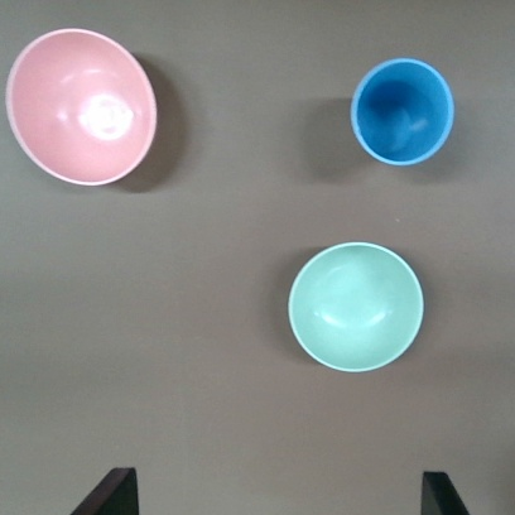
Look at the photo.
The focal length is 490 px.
Operator: Turn this picture through a full turn: is the green bowl at 356,295 then on the left or right of it? Answer in JSON.
Robot: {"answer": "right"}
Operator: Would the test x < width / 2 evaluate to true for the blue bowl at 402,100? Answer in JSON.
Robot: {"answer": "no"}
